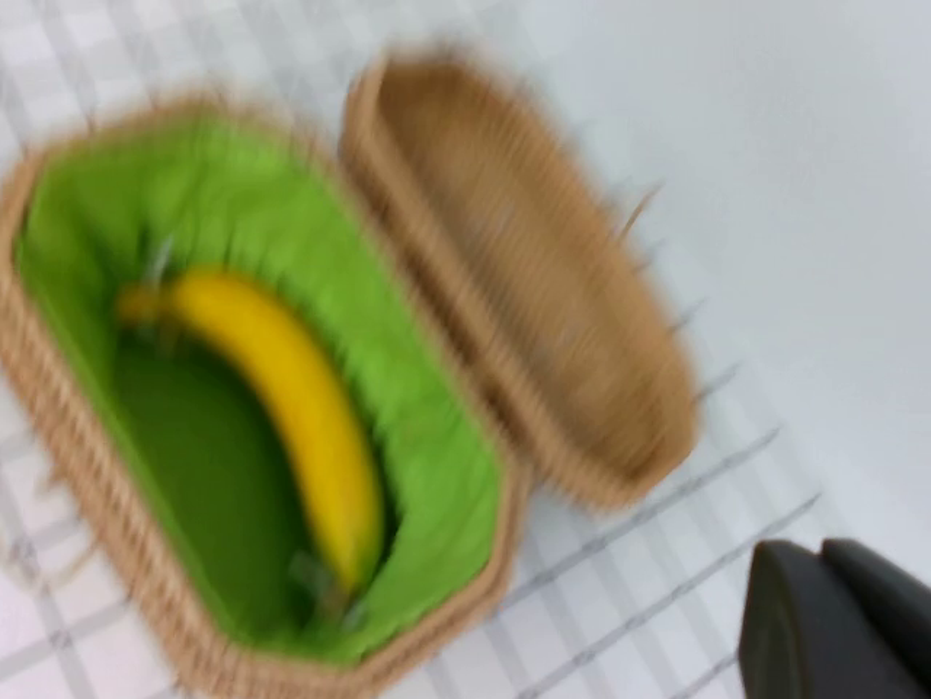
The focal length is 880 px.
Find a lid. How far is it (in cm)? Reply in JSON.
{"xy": [538, 306], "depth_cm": 55.5}
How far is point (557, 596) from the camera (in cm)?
51.8
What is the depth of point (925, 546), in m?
0.568
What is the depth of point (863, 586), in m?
0.101
